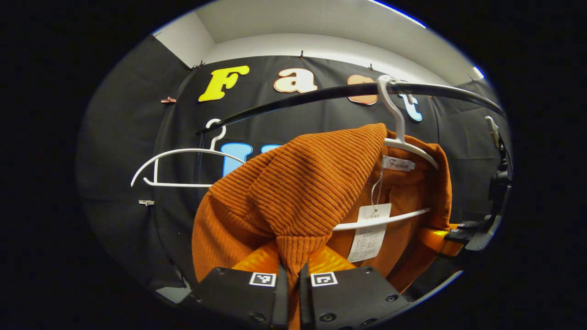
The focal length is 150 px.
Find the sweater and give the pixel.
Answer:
(298, 192)

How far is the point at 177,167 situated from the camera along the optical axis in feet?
2.091

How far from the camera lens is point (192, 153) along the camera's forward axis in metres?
0.642

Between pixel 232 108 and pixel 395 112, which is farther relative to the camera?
pixel 232 108

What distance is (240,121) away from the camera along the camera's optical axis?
65.0cm

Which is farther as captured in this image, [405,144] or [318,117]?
[318,117]

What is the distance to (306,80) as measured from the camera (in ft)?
2.171

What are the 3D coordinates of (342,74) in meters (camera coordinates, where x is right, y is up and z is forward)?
(0.285, 0.618, 0.665)

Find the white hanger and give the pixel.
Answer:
(401, 143)

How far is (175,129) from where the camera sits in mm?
649

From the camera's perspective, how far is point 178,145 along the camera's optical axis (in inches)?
25.30

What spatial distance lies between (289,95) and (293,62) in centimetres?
32.2

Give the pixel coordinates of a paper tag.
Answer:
[369, 231]

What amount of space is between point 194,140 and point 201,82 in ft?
1.630

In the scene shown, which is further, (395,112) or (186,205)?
(186,205)

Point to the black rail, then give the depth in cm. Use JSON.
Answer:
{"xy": [321, 96], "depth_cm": 16.3}

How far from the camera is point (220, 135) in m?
0.339

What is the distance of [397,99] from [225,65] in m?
1.137

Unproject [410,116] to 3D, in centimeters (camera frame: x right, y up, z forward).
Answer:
(67.6, 33.7, 60.2)

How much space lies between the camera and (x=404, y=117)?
1.980ft

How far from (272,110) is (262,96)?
55.6 centimetres
